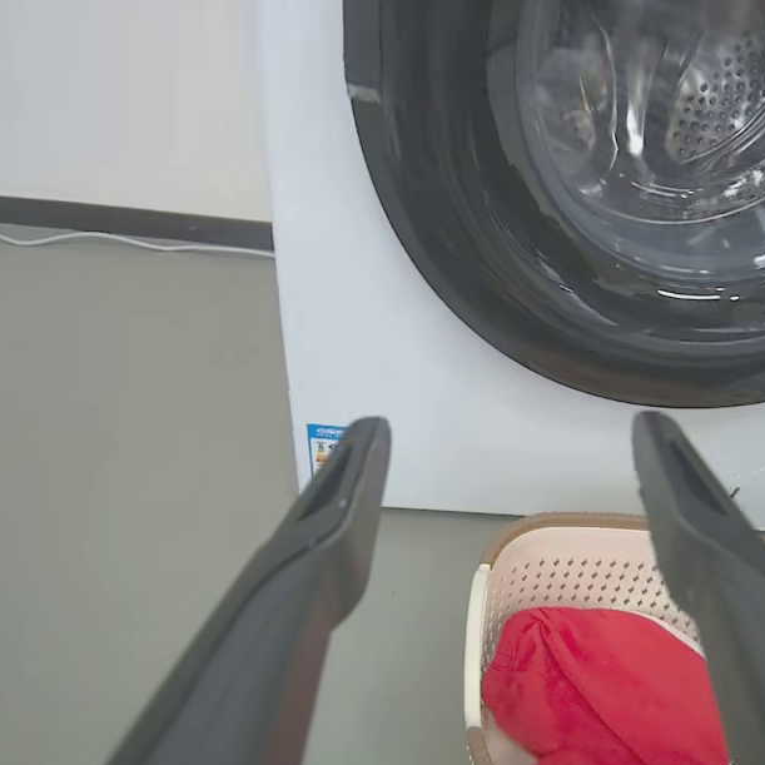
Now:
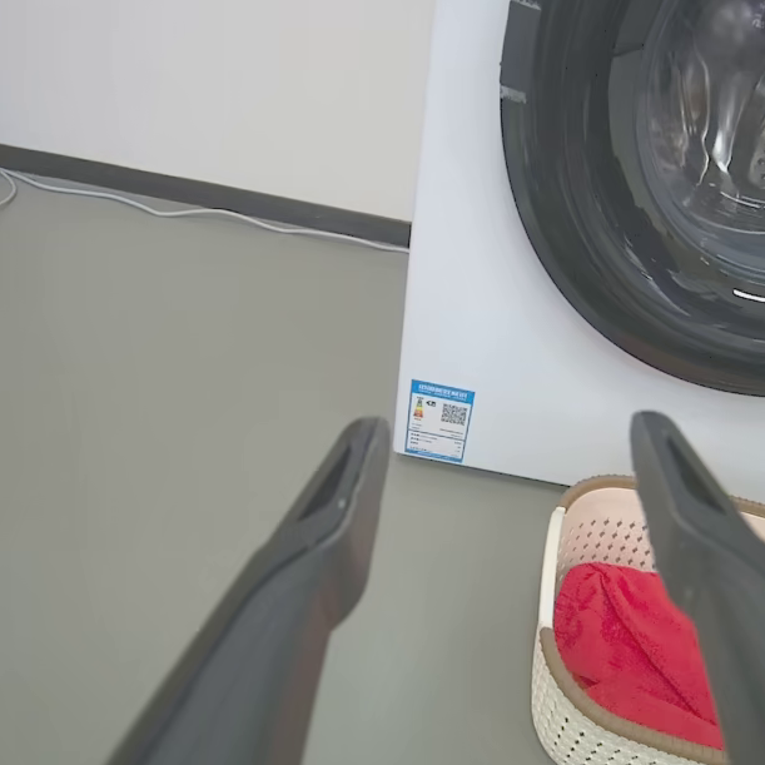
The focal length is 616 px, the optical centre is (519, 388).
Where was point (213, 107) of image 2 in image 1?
[68, 117]
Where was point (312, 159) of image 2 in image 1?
[191, 167]
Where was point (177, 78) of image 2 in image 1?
[21, 88]
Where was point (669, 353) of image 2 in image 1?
[590, 371]
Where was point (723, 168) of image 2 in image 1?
[635, 148]
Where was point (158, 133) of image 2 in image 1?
[9, 152]
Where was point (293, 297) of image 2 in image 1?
[182, 326]
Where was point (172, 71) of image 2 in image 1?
[14, 82]
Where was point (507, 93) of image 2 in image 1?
[357, 92]
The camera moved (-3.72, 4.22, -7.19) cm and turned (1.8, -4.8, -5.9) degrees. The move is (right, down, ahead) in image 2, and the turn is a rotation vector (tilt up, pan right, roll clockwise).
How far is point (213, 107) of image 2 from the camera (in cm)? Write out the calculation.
In image 1: (68, 117)
Lens distortion: too large to triangulate
Estimated depth ~ 111.7 cm
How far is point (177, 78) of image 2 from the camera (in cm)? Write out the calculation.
In image 1: (21, 88)
Lens distortion: too large to triangulate
Estimated depth ~ 108.6 cm
